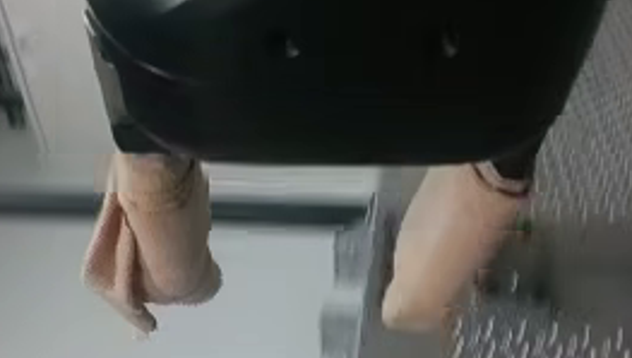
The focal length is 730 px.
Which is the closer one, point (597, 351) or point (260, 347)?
point (597, 351)

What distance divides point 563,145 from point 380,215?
0.20 meters

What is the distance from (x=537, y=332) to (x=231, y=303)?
0.22 metres

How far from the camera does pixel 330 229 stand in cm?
64.7

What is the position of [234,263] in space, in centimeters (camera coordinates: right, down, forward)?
(-6.8, 7.0, 59.8)

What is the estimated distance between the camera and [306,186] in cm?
71.0

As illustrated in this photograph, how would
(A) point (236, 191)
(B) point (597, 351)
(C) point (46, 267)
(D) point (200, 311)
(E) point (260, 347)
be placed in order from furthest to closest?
(A) point (236, 191) > (C) point (46, 267) > (D) point (200, 311) > (E) point (260, 347) > (B) point (597, 351)

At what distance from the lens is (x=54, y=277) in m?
0.59

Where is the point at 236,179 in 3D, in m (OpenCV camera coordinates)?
(-0.079, 0.000, 0.722)

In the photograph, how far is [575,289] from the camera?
52.1 centimetres

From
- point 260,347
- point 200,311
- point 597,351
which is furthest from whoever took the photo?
point 200,311

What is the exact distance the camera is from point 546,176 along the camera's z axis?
648 mm

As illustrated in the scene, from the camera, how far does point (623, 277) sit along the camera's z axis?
53.0 centimetres

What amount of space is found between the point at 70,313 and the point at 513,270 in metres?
0.34

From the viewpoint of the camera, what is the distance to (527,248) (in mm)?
558

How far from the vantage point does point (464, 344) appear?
0.48 metres

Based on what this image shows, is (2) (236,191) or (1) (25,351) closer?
(1) (25,351)

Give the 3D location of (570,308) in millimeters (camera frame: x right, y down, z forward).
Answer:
(172, 88, 505)

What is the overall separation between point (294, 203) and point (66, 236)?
20.9cm

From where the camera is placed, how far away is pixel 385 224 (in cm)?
59.4

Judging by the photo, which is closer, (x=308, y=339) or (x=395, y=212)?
(x=308, y=339)

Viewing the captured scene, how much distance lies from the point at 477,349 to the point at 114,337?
10.18 inches

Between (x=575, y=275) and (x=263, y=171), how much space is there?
31.7 cm
